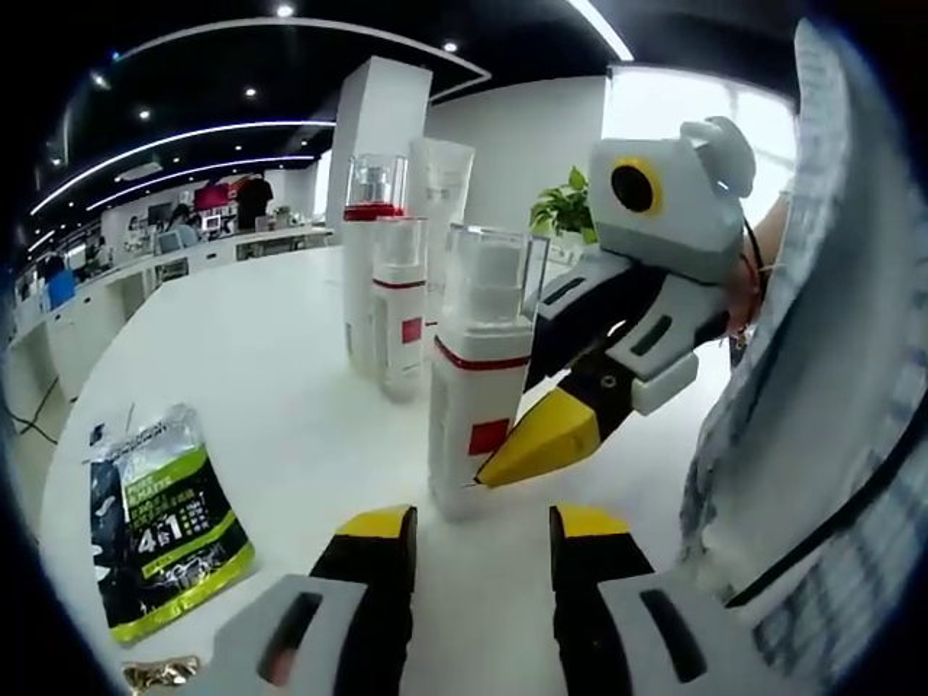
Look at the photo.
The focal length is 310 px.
[request] Planning a pinch grasp on the white bottle at x=398, y=279: how wide is it?
A. 5.5 centimeters
B. 3.1 centimeters
[reply] B
[request] how far away is the white bottle at x=398, y=279 from the camera in this shot
A. 4.9 centimeters
B. 9.1 centimeters
C. 17.0 centimeters
[reply] C
